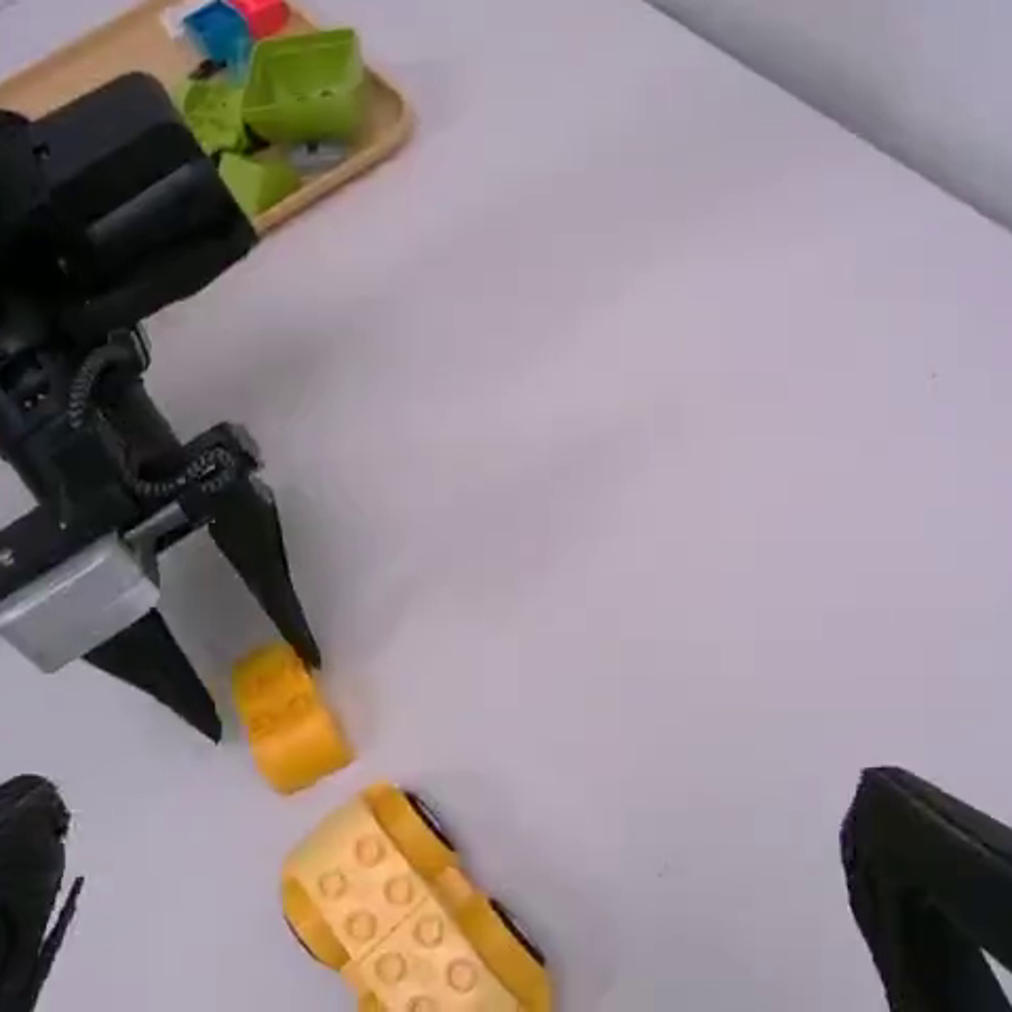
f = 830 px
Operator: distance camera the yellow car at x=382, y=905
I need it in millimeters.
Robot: 267 millimeters
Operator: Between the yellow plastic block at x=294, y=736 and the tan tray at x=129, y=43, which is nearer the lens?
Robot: The yellow plastic block
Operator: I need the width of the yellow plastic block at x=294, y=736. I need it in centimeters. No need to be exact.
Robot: 3 centimeters
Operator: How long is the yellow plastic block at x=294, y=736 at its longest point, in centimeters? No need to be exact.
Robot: 6 centimeters
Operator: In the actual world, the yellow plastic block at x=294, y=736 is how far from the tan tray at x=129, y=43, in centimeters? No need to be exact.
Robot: 54 centimeters
